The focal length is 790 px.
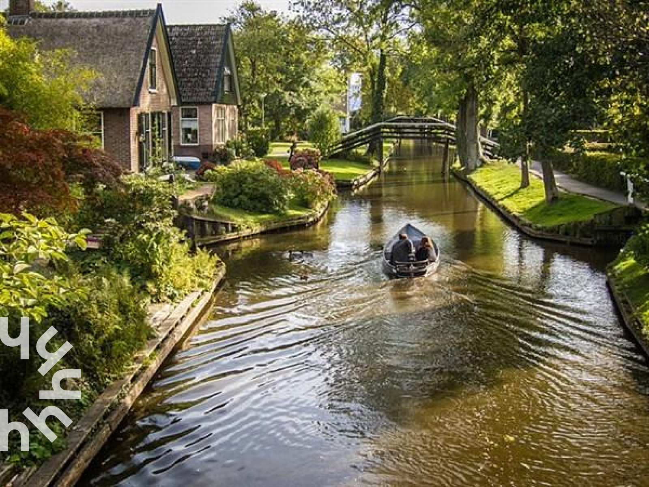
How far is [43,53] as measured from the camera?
31594 millimetres

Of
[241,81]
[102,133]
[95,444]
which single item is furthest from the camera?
[241,81]

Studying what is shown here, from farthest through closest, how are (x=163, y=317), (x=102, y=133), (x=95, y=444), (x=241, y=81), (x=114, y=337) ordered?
1. (x=241, y=81)
2. (x=102, y=133)
3. (x=163, y=317)
4. (x=114, y=337)
5. (x=95, y=444)

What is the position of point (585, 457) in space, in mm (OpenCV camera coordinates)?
(3655, 2997, 11078)

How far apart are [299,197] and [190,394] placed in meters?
21.9

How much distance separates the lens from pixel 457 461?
10930 mm

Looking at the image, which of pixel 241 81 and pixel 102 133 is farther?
pixel 241 81

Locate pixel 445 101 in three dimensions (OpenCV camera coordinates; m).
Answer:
(7.33, -8.55, 47.78)

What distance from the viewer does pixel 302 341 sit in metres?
16.2

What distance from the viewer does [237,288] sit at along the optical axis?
21062 millimetres

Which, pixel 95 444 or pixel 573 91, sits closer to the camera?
pixel 95 444

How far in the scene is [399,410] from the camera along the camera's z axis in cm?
1264

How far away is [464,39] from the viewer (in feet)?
89.4

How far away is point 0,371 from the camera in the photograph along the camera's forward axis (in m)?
10.6

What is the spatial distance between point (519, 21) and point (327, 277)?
8.32 metres

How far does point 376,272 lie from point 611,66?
28.1 ft

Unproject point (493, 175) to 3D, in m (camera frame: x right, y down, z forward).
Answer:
(9.71, -3.90, 45.44)

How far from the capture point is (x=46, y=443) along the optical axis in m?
10.0

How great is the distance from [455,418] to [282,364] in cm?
391

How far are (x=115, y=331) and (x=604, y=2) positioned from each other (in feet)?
38.7

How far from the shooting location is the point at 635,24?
53.7 feet

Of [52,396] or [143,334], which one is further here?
[143,334]

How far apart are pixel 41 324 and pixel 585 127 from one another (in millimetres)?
13392
